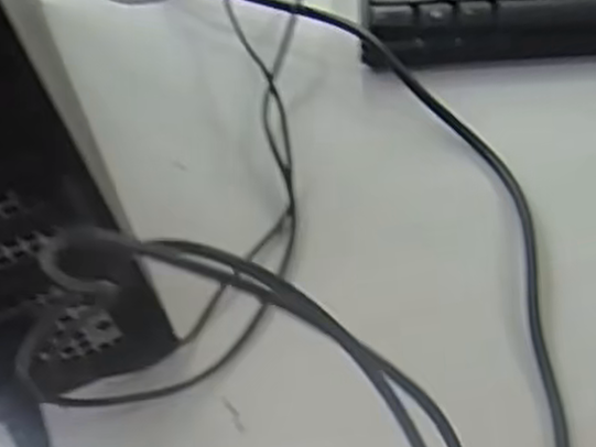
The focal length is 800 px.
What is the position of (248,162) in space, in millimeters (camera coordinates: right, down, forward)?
(-23, -32, 465)

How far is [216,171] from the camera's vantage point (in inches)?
18.20

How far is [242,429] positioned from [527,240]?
16.2cm

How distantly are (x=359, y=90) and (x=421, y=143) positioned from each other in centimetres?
5.4

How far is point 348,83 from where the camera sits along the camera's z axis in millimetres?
481

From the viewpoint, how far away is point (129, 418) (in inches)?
14.15

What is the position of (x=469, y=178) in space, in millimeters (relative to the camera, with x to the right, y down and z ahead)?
(93, -24, 421)

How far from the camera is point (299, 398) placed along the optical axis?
0.36m

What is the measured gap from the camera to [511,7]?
0.48 m

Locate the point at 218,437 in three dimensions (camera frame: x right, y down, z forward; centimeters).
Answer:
(-3.2, 9.3, 35.2)

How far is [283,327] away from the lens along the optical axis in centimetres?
38.1

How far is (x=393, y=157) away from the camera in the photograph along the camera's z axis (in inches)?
17.59

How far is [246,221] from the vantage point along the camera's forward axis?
1.436ft

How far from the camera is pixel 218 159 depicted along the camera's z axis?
0.47m
